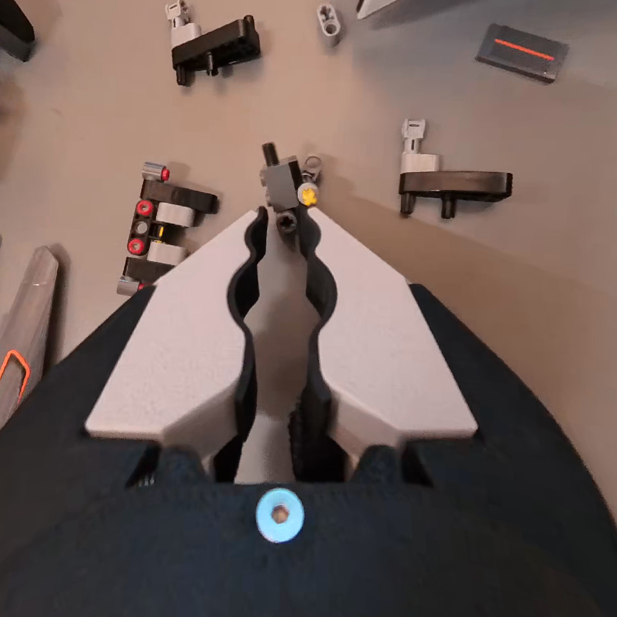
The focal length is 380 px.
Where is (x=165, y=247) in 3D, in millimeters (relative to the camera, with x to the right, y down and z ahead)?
(-59, -26, 151)

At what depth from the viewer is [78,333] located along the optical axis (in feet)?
0.545

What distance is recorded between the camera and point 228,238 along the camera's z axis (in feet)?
0.358

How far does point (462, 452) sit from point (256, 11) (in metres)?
0.187

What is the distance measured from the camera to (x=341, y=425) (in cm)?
7.4

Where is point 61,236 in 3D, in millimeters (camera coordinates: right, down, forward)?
(-114, -33, 164)

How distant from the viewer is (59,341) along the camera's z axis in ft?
0.546

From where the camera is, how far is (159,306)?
87mm

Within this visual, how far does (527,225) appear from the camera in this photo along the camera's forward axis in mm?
156

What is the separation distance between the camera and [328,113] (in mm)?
156

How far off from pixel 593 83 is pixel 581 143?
2.6 centimetres

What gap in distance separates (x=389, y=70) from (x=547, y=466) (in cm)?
15.5

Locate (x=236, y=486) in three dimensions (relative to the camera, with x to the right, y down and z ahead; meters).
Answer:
(-0.010, 0.024, 0.056)

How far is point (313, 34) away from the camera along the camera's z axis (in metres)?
0.154

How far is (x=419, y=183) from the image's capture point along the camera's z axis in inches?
5.80

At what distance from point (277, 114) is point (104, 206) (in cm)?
8.9
